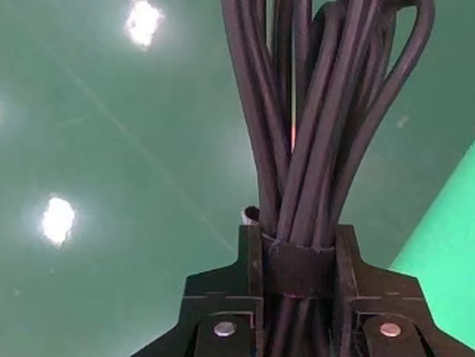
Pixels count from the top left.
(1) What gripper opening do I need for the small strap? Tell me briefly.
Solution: That'd be about 1.6 cm.
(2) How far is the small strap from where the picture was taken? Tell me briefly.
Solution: I'd say 15.1 cm.
